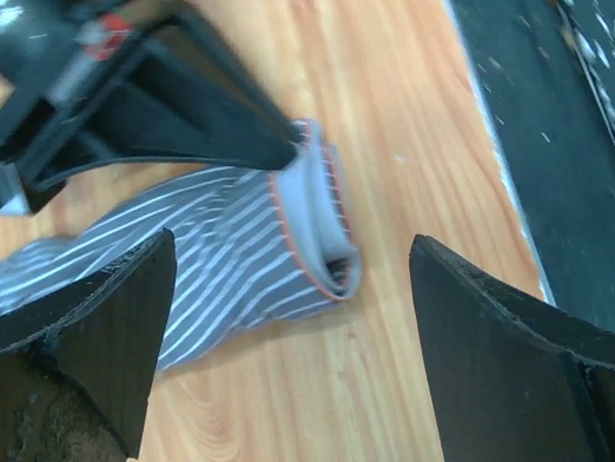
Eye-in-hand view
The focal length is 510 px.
How far are you from the black rail near 614,110? Measure from the fingertips. Round it. -> 5 inches
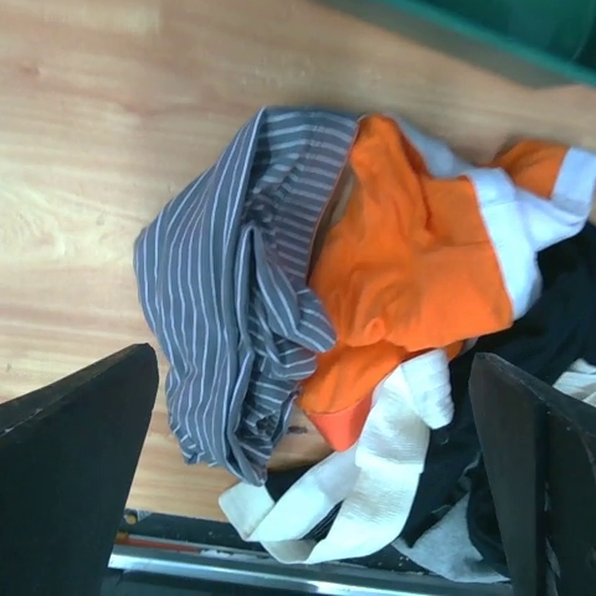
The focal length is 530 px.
How far are you from the underwear near 407,275? Measure from the fingertips. Round it. -> 5 inches
